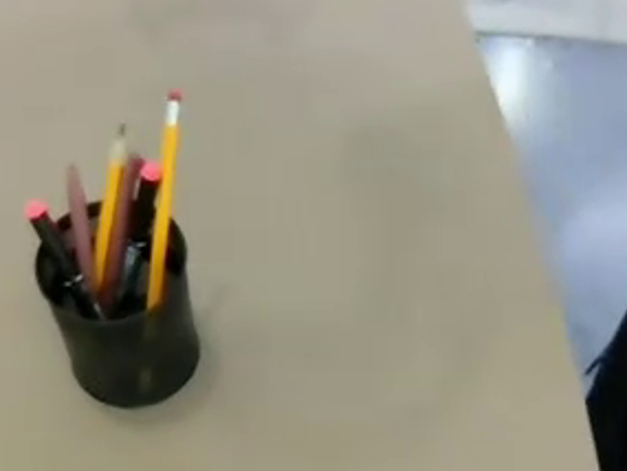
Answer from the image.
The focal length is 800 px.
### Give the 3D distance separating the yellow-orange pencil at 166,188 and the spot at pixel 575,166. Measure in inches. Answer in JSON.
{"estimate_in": 67.9}

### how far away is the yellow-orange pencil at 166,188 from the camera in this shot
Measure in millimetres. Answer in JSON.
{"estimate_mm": 417}

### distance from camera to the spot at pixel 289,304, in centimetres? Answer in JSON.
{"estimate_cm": 51.7}

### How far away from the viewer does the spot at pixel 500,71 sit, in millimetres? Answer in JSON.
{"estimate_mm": 2175}

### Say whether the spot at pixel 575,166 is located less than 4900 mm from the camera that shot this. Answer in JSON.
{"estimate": true}

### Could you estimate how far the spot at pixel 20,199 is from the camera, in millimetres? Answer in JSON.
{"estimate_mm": 562}

